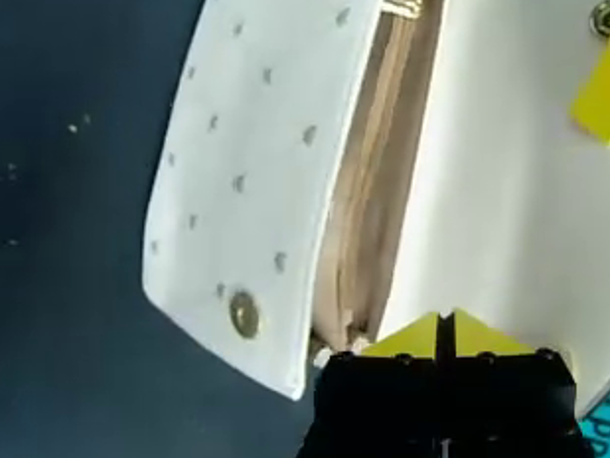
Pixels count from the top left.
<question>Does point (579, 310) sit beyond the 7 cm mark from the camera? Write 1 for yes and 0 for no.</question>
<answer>1</answer>
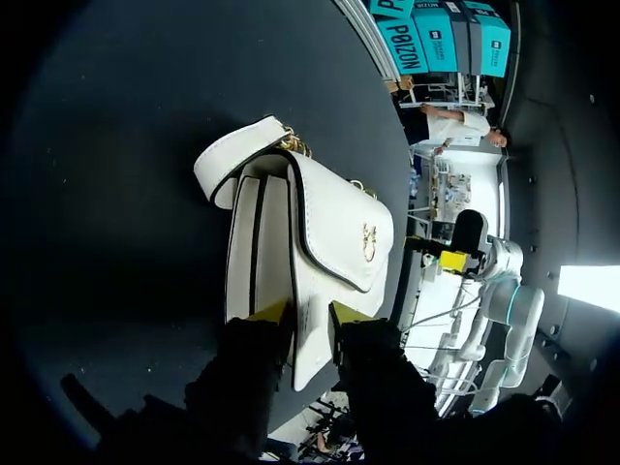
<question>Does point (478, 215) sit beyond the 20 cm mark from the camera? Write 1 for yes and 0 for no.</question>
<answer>1</answer>
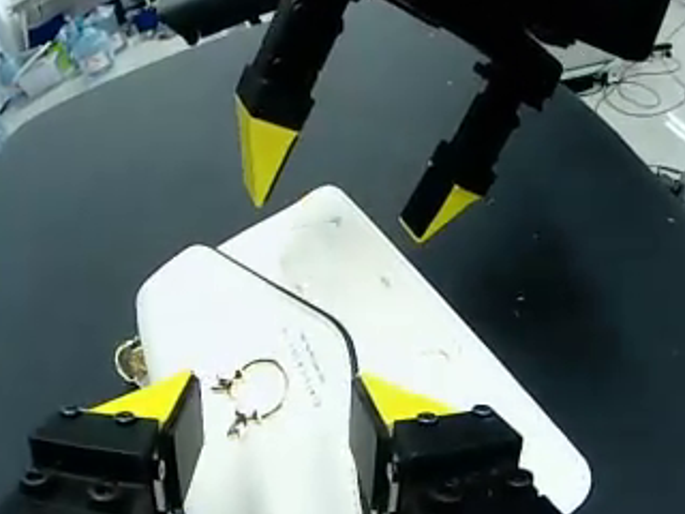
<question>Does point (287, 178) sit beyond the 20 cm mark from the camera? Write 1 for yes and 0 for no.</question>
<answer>1</answer>
